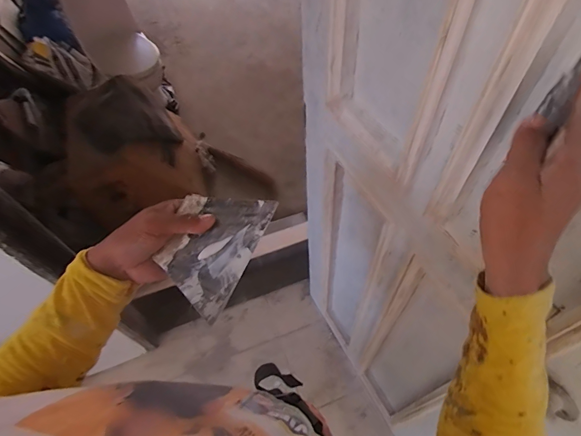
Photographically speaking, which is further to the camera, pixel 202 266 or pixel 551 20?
pixel 202 266

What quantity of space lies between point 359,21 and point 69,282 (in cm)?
47.5

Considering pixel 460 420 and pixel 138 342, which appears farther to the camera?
pixel 138 342

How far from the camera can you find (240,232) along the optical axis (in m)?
0.424

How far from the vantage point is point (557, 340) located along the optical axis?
37.3 cm

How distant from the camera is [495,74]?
0.308 meters

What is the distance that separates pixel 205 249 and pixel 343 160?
1.268 feet

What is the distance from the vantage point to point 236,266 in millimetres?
413

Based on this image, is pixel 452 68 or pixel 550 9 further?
pixel 452 68

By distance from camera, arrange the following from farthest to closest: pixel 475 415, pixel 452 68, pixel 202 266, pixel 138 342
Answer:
pixel 138 342 > pixel 202 266 > pixel 452 68 > pixel 475 415

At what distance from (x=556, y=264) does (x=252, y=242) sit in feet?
1.064

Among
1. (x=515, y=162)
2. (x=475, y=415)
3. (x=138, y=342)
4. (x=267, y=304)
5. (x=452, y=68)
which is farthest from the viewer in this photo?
(x=267, y=304)

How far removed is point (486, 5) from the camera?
308 mm

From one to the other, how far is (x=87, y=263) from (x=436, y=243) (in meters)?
0.432

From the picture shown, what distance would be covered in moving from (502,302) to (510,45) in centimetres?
20.3

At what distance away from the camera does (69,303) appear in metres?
0.414

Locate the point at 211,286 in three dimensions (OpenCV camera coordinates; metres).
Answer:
(-0.082, 0.072, 0.410)

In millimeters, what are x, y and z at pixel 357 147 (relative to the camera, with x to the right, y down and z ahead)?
(116, -122, 641)

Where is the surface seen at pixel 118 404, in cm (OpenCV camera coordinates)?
(-12.7, 13.9, 29.5)

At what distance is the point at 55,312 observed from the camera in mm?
411

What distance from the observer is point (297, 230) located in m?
1.788

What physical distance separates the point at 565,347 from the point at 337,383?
1292 millimetres

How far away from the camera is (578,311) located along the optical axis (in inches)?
13.30
